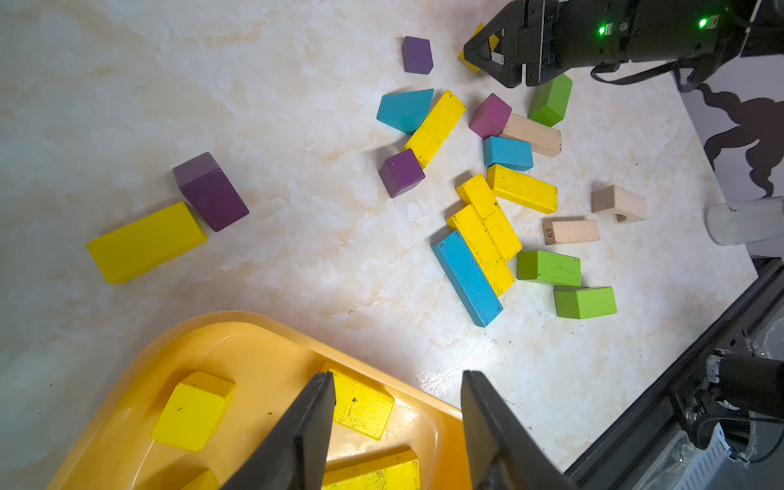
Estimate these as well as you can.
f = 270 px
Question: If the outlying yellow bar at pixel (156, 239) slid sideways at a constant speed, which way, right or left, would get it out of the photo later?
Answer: Right

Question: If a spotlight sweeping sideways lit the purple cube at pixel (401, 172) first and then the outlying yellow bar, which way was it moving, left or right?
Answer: Left

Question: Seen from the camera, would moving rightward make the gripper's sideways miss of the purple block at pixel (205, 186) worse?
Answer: Yes

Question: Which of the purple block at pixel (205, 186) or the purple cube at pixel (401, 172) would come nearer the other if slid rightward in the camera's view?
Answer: The purple block

